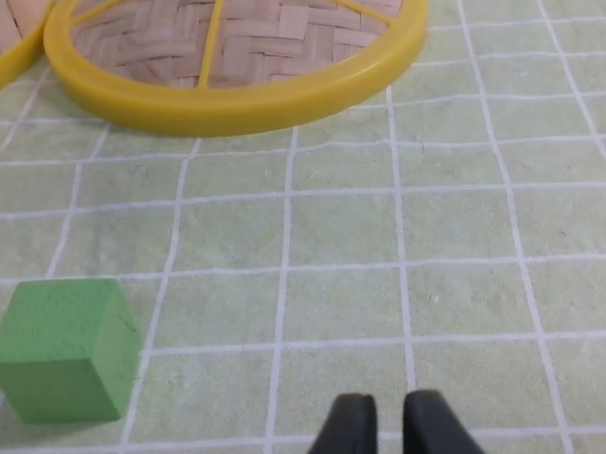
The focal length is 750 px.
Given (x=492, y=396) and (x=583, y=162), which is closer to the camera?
(x=492, y=396)

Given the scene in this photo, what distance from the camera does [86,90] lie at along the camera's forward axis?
395mm

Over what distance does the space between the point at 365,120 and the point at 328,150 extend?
3.1cm

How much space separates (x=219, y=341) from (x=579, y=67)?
247mm

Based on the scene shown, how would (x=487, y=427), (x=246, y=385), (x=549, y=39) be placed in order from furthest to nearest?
(x=549, y=39) > (x=246, y=385) > (x=487, y=427)

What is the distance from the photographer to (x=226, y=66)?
386 mm

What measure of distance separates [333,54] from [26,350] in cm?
22.2

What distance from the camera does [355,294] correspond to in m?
0.287

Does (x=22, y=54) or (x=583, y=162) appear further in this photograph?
(x=22, y=54)

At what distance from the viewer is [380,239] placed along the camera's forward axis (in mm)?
308

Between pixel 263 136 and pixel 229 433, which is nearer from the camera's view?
pixel 229 433

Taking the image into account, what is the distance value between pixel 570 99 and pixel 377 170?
111 mm

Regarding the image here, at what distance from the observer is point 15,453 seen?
0.251 metres

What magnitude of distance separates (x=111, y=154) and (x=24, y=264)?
76 mm

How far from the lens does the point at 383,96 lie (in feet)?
1.275

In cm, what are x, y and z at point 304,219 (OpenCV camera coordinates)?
(0.1, -0.3, 32.1)

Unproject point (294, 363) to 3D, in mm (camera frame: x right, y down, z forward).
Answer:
(-3, 49, 265)

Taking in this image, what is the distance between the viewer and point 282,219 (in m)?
0.323

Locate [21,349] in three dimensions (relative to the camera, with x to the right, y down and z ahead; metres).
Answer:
(-0.087, 0.038, 0.238)

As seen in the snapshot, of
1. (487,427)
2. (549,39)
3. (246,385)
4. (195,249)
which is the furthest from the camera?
(549,39)

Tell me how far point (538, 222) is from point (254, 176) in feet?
0.424

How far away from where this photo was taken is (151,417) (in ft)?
0.837

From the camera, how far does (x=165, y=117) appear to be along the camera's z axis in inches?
14.80
